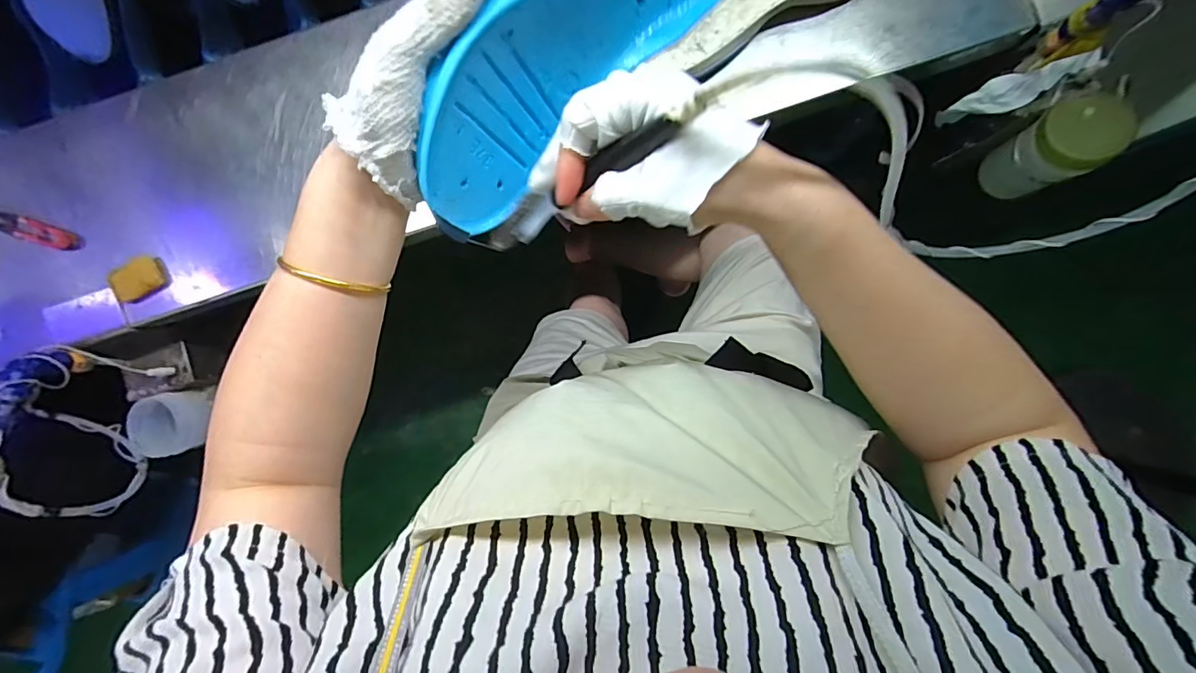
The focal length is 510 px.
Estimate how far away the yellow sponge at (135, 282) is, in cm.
53.4
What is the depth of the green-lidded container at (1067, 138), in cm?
55.8
